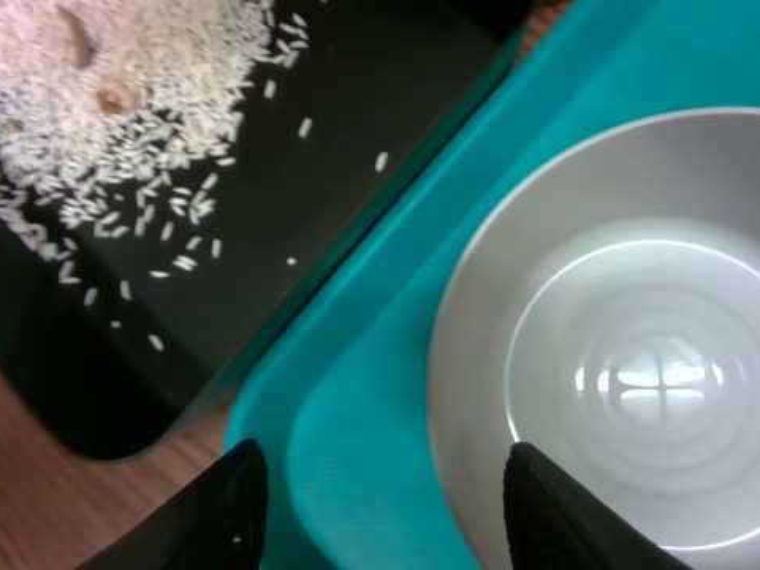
Operator: In the gripper's own coordinates, how far up or down is the teal tray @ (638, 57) from its approach axis? Use centimeters. Use a full sentence.
Robot: For the arm to point straight at the teal tray, its up/down shift in the gripper's own frame is 6.9 centimeters up.
Operator: What depth would a depth sensor at the camera report for the teal tray? Use centimeters. Use a full sentence.
Robot: Looking through the camera, the teal tray is about 16.1 centimeters away.
Operator: Lateral offset, tool tip to the teal tray? Use centimeters. Use a full sentence.
Robot: The TCP must translate sideways to align with the teal tray, by 8.0 centimeters right.
